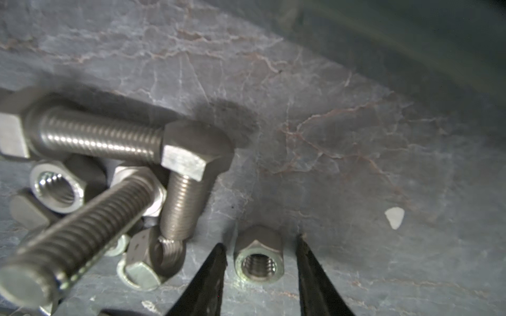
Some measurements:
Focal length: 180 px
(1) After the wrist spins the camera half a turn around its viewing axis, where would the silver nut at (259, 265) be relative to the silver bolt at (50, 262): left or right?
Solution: left
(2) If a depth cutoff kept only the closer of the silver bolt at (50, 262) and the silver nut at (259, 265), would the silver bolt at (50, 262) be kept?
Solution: yes
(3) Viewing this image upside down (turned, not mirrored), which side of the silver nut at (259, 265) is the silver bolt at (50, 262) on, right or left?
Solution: right
